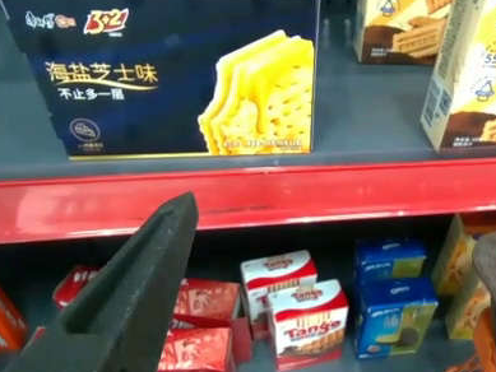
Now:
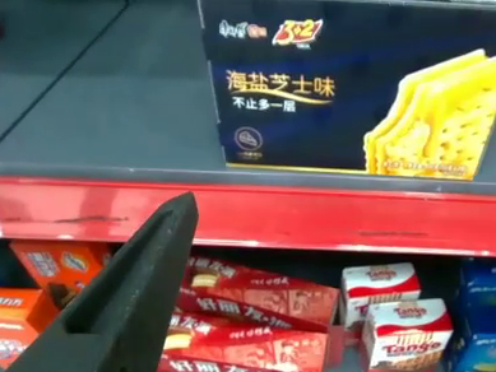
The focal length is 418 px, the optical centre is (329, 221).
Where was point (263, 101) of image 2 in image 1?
[90, 91]
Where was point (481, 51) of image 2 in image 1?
[281, 32]
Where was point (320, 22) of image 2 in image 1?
[126, 11]
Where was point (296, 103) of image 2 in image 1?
[123, 91]
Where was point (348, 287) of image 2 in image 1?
[247, 279]
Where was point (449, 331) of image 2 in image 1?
[345, 308]
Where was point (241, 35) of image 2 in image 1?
[50, 25]
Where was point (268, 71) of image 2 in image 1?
[87, 61]
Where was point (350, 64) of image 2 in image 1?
[164, 50]
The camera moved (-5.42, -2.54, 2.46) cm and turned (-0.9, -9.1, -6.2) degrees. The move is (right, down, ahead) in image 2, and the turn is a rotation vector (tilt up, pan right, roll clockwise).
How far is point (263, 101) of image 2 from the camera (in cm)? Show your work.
Same point in image 1: (90, 91)
Lens distortion: small
With the camera's turn undone = (90, 91) rotated by (0.9, 9.1, 6.2) degrees = (185, 73)
Parallax in x = 185 - 263 = -78 px
Pixels from centre = 185 - 329 = -144 px
Depth = (focal length · move right - pixels from centre · move ahead) / parallax = (418 · (-5.42) - (-144) · 2.46) / (-78) = (-2265.56 - (-354.24)) / (-78) = -1911.32 / (-78) = 24.5 cm
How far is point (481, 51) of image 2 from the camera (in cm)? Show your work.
Same point in image 1: (281, 32)
Lens distortion: small
With the camera's turn undone = (281, 32) rotated by (0.9, 9.1, 6.2) degrees = (369, 24)
Parallax in x = 369 - 481 = -112 px
Pixels from centre = 369 - 329 = 40 px
Depth = (focal length · move right - pixels from centre · move ahead) / parallax = (418 · (-5.42) - 40 · 2.46) / (-112) = (-2265.56 - 98.4) / (-112) = -2363.96 / (-112) = 21.1 cm
